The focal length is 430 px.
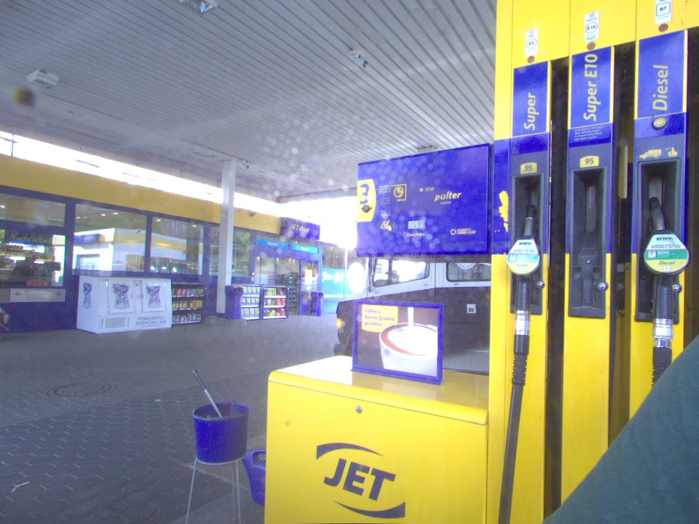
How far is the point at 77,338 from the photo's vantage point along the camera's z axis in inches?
341

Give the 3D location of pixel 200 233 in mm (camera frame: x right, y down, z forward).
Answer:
(-5555, -1021, 15892)

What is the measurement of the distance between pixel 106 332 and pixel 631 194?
1047 cm

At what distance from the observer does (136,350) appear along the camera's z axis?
8.05 metres

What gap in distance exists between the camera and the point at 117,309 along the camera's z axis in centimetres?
962

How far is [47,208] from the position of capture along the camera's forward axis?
33.4 feet

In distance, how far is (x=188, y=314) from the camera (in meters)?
11.8

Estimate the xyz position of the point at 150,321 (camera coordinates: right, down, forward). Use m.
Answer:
(-4.82, 1.39, 10.30)

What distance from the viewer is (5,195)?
31.6 feet

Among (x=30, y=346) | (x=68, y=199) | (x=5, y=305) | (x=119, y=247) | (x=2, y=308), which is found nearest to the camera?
(x=30, y=346)

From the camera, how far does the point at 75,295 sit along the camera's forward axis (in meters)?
9.82

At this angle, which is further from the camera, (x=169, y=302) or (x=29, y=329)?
(x=169, y=302)

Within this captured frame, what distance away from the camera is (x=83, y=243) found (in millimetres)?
10553

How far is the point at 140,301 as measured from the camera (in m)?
10.2

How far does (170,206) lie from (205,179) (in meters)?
3.20

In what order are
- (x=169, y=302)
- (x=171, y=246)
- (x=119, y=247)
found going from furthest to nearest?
(x=171, y=246) → (x=119, y=247) → (x=169, y=302)

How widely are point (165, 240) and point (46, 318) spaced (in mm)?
8250

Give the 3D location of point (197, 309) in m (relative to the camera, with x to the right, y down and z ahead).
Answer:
(-4.42, 1.34, 12.39)

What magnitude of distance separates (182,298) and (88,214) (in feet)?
11.3

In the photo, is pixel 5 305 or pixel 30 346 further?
pixel 5 305

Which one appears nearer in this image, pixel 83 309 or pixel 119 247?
pixel 83 309

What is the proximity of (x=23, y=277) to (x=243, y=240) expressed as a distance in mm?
8401

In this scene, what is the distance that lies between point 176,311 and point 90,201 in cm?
354
